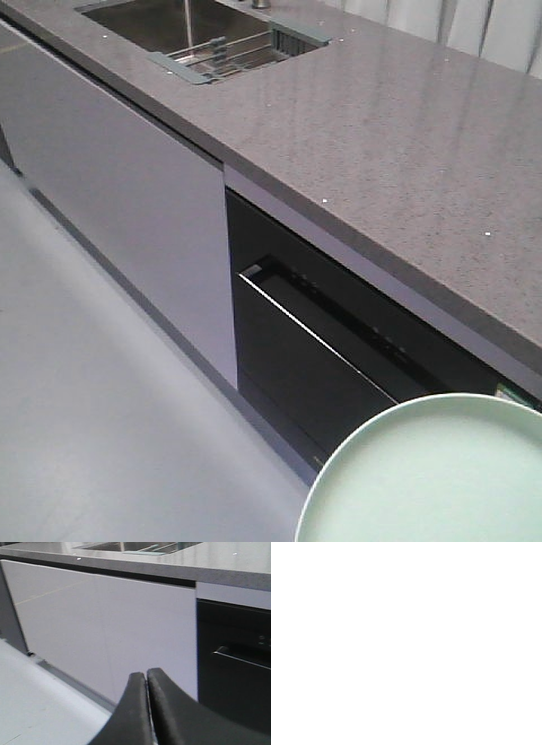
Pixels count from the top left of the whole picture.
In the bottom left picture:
**Question:** is the spot at pixel (192, 671) nearer to camera compared to the spot at pixel (177, 744)
Return JSON.
**Answer:** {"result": false}

**Question:** depth from camera for the spot at pixel (31, 616)
(in meters) Return JSON.
**Answer:** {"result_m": 1.63}

**Question:** Could you tell me how far apart the spot at pixel (100, 611) and the spot at pixel (57, 651) really are in meters? Return JSON.
**Answer:** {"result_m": 0.59}

**Question:** Would the spot at pixel (53, 725) be more than 3 m from the camera in this shot? Return JSON.
**Answer:** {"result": false}

